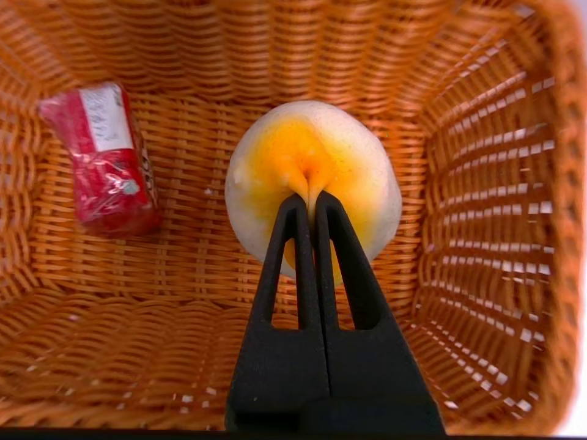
farther target (the spot at pixel <474, 166>, the spot at pixel <510, 290>) = spot at pixel <474, 166>
Distance (the spot at pixel <110, 132>, the spot at pixel <214, 305>) (millimeters) = 121
far object the spot at pixel <110, 132> vs the spot at pixel <25, 52> = spot at pixel <25, 52>
